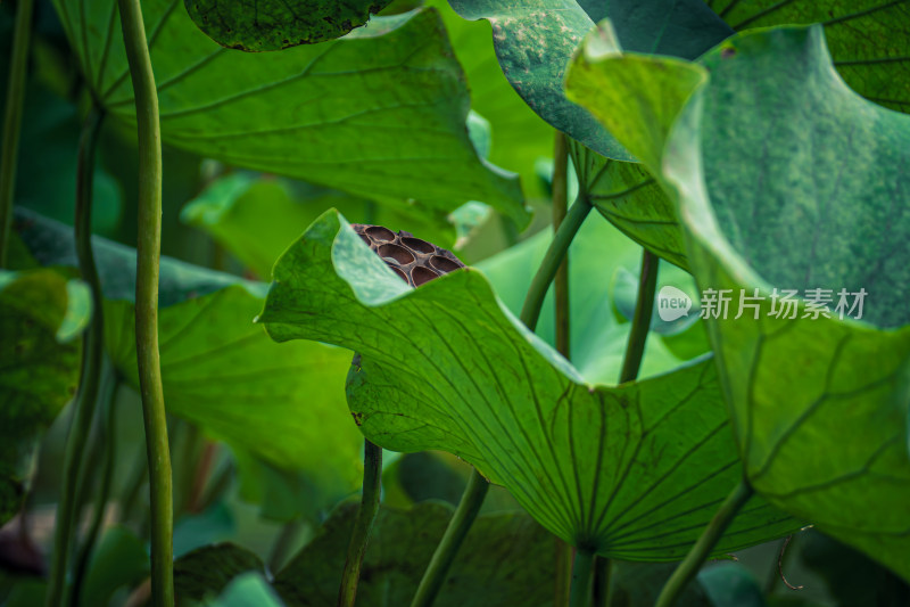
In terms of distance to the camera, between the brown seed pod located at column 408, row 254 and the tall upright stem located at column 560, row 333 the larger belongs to the tall upright stem.
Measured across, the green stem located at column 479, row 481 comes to 11 millimeters.
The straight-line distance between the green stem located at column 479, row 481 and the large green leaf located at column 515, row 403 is 138 millimeters.
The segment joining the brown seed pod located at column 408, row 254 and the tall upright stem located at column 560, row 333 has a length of 291 millimeters.
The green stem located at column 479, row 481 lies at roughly 861 millimeters from the camera.
